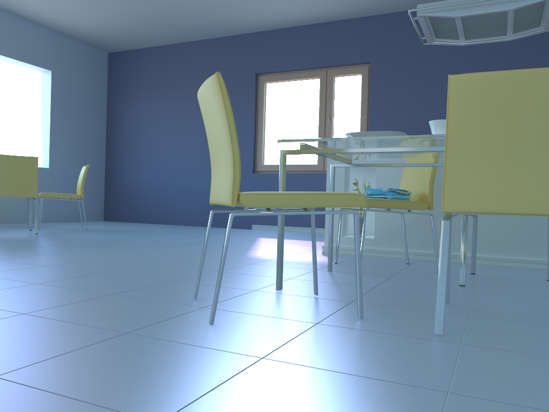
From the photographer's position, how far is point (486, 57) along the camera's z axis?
488cm

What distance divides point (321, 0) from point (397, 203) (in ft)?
11.0

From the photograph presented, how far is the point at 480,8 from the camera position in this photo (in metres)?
2.90

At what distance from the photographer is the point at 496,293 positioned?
1961 mm

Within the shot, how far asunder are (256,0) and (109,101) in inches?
121

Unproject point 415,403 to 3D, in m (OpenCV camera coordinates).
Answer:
(0.25, 0.35, 0.83)

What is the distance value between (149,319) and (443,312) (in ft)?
2.69

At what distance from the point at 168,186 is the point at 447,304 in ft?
17.5

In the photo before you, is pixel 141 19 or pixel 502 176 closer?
pixel 502 176

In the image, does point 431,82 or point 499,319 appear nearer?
point 499,319

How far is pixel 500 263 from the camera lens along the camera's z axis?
2813 millimetres

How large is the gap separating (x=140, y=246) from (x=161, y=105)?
12.0 feet

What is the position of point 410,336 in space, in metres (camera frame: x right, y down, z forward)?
(0.36, 0.35, 1.26)

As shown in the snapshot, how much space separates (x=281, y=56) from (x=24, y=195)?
3.33 meters

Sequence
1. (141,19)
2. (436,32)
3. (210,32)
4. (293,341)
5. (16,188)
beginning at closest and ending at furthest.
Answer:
(293,341)
(436,32)
(16,188)
(141,19)
(210,32)

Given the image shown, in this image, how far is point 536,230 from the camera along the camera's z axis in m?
2.75

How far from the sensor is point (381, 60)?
534cm

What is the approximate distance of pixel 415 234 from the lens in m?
3.03

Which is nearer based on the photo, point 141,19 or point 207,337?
point 207,337

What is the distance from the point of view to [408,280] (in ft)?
7.34

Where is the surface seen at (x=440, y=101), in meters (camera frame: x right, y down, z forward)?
(1.77, -1.12, 5.06)

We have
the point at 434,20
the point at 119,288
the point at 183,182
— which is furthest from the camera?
the point at 183,182

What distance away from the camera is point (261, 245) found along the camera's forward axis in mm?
3788
